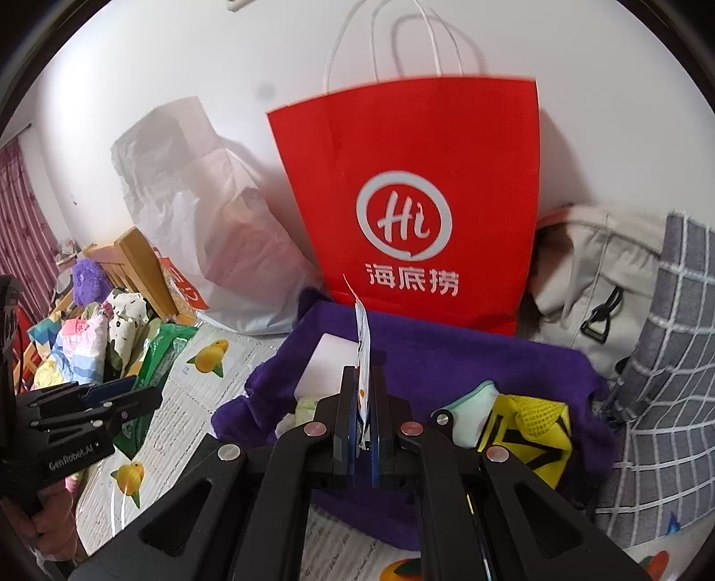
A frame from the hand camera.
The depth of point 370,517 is 162 mm.
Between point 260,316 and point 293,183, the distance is 173 mm.
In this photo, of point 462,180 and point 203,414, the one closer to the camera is point 462,180.
